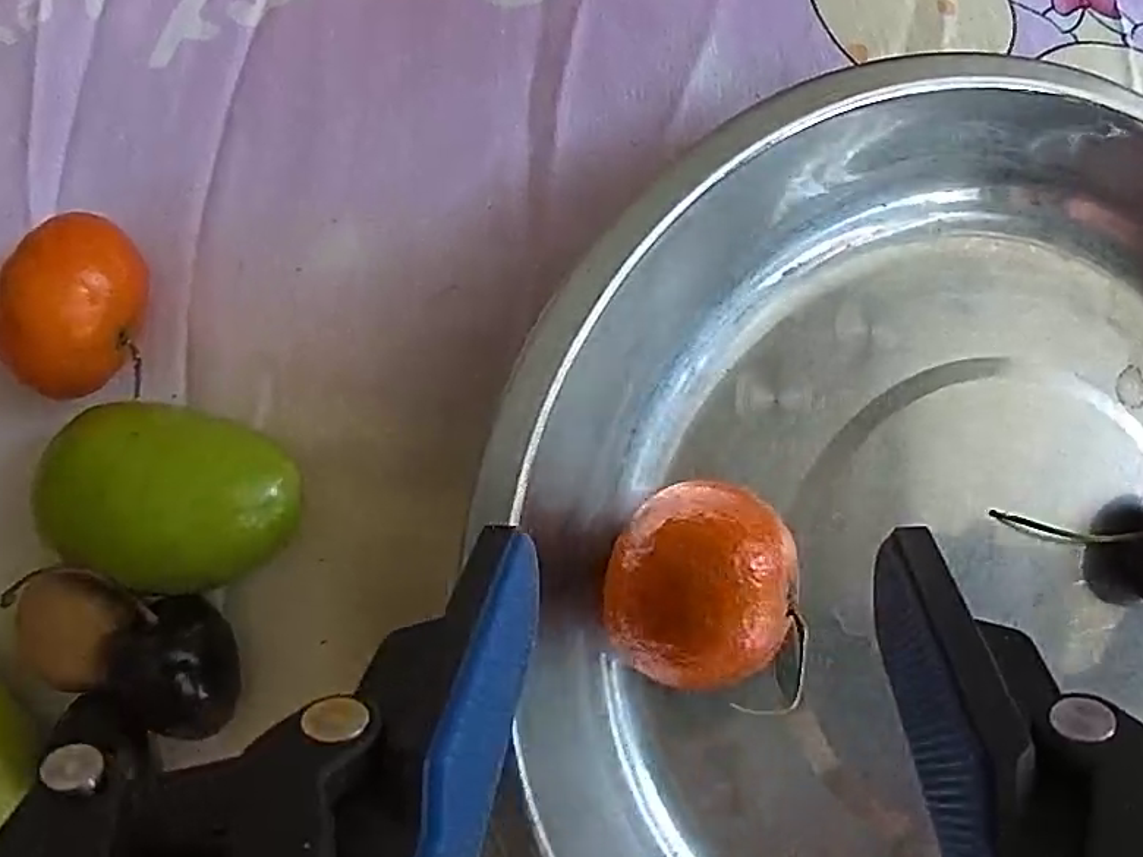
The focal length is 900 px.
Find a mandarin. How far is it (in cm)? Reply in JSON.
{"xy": [696, 579], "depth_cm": 14.1}
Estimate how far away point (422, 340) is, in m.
0.17
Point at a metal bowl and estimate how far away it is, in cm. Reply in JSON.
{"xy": [994, 177], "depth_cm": 19.7}
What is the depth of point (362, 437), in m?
0.17
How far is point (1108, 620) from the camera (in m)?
0.19
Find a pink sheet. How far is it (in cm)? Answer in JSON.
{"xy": [350, 134], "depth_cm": 17.9}
